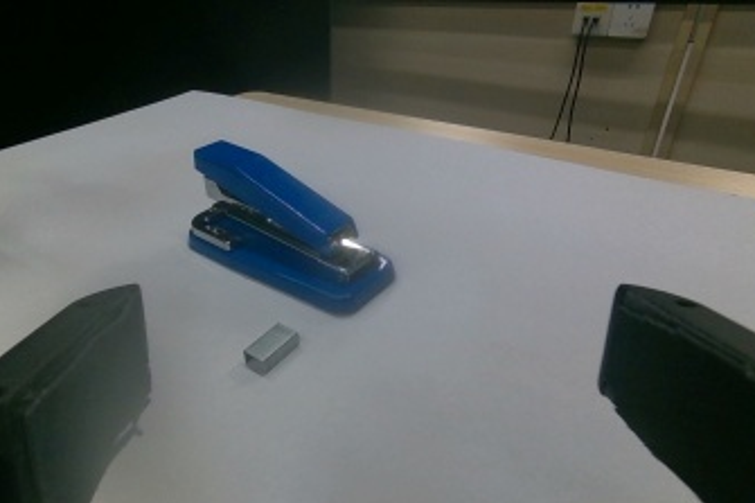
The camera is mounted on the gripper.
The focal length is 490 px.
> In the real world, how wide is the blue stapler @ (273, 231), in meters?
Best guess: 0.056 m.
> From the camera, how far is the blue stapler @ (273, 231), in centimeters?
Looks like 27.8 cm.
